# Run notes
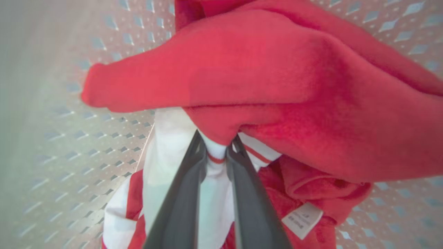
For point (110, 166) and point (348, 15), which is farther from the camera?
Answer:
Point (110, 166).
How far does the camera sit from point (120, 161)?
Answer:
150 mm.
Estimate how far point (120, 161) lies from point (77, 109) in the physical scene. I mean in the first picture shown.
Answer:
70 mm.
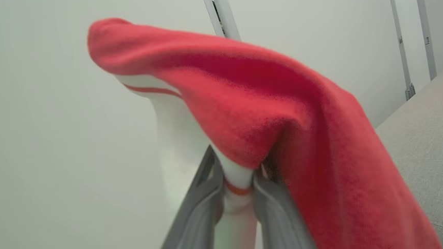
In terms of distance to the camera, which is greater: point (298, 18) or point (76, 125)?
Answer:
Point (298, 18).
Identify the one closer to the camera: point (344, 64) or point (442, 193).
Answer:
Point (442, 193).
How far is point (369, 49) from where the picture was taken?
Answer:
1119 mm.
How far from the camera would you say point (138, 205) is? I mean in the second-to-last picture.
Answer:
153 mm.
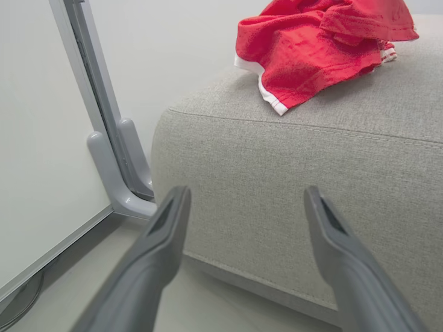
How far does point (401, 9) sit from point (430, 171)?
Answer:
181 mm.
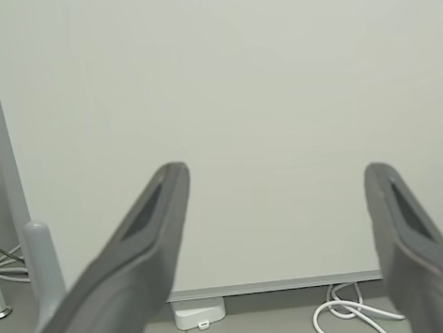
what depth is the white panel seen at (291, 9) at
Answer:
648 mm.
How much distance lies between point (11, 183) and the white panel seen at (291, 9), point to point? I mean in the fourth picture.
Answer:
516 mm.
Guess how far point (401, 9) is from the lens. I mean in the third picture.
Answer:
289 mm.
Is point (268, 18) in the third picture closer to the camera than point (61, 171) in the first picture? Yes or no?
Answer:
No.
